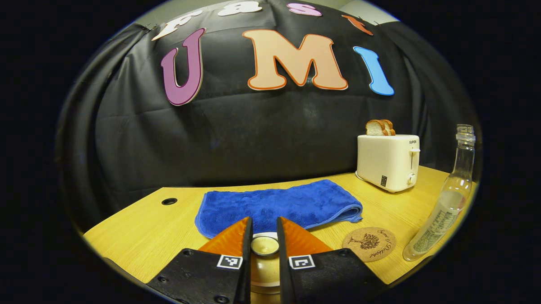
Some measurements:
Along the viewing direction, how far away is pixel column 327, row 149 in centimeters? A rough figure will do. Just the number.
45
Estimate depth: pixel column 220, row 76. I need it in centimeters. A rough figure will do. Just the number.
38
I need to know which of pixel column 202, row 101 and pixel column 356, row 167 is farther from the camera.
pixel column 356, row 167
